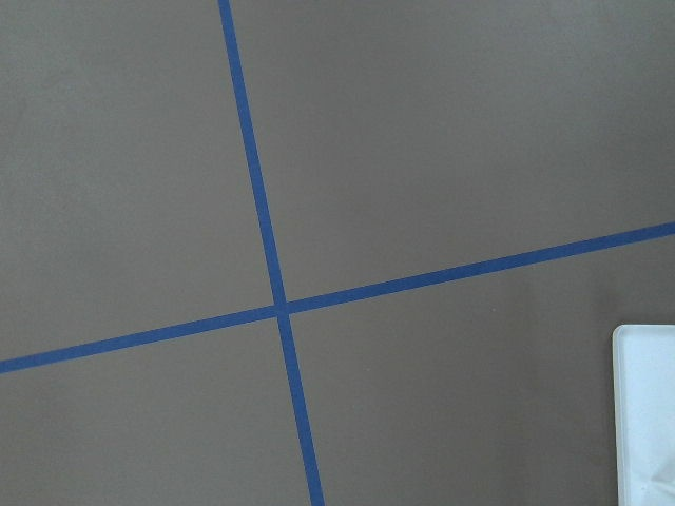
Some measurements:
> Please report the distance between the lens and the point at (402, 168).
16.2 inches
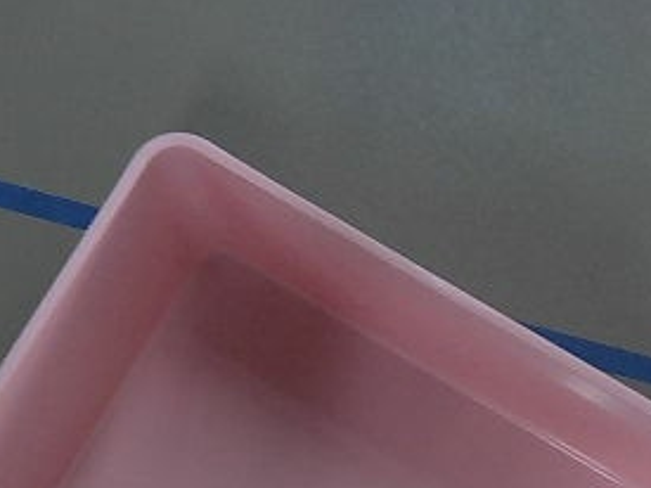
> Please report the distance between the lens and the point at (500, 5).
17.7 inches
